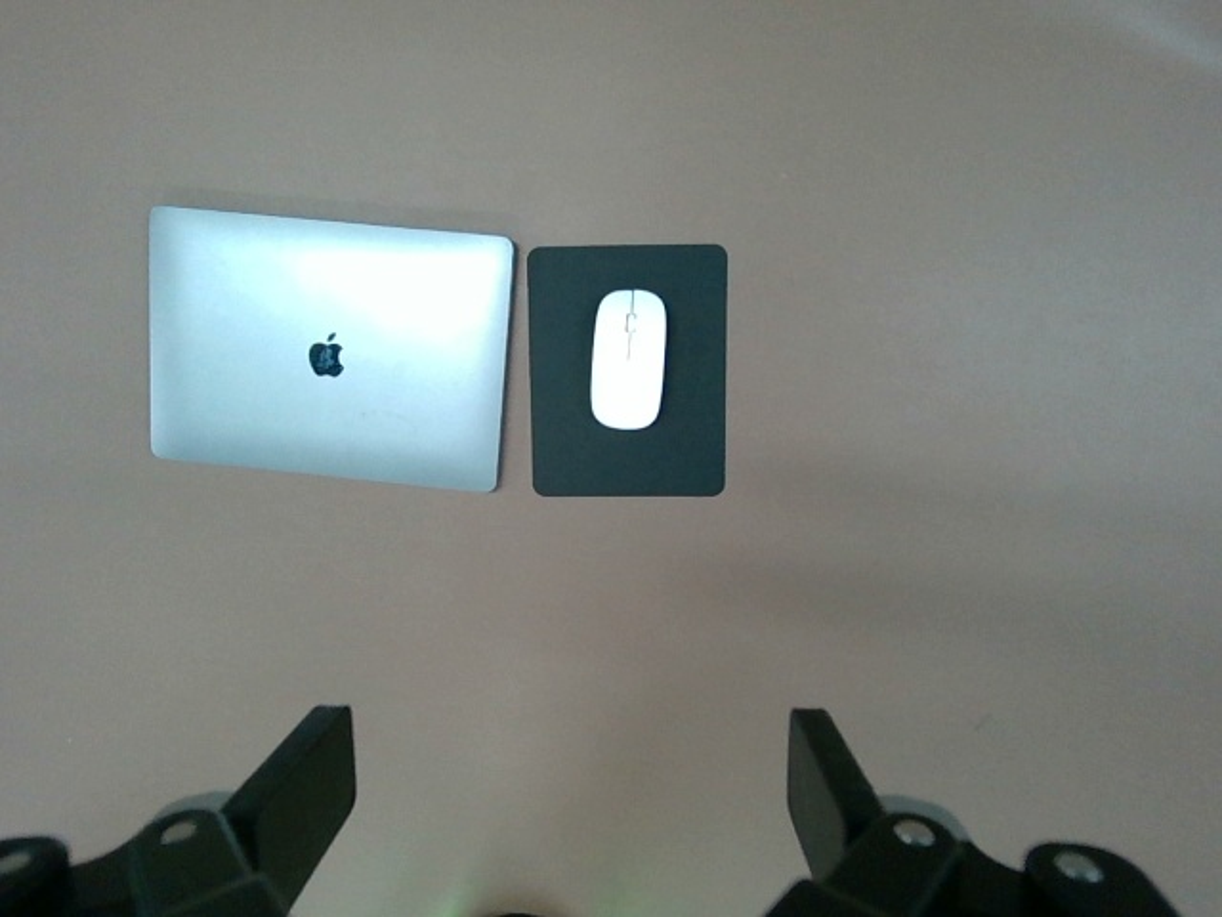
Q1. Which one would leave more free room on a small plate if set down on it, the white mouse or the silver laptop?
A1. the white mouse

Q2. Suppose the length of the silver laptop minus the length of the white mouse came out above zero. Must something have gone wrong?
A2. no

Q3. Which way could the silver laptop slide in the image and risk hitting the white mouse, left or right?
A3. right

Q4. If the silver laptop were pushed to the right in the image, would it end up nearer the photo's centre?
A4. yes

